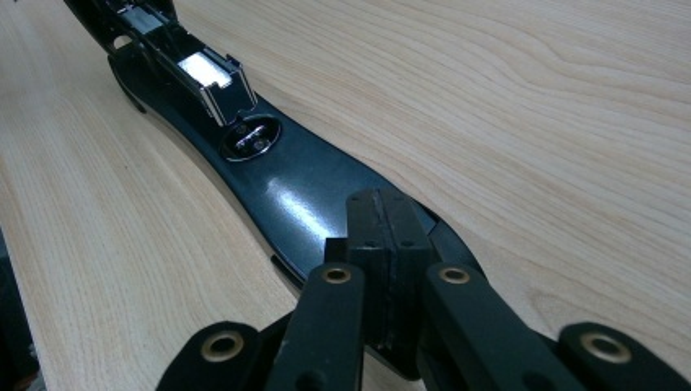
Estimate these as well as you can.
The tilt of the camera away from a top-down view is 37°.
